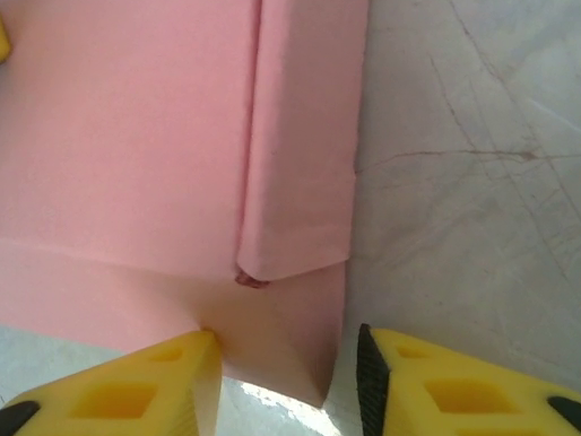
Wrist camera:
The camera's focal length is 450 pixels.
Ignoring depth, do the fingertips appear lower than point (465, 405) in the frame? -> No.
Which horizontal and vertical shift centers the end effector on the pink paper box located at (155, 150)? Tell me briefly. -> Go 25 mm left and 42 mm up.
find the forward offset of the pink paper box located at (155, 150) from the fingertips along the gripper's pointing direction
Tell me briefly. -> 8 mm forward.
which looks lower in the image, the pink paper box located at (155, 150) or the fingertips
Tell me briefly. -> The fingertips are lower in the image.
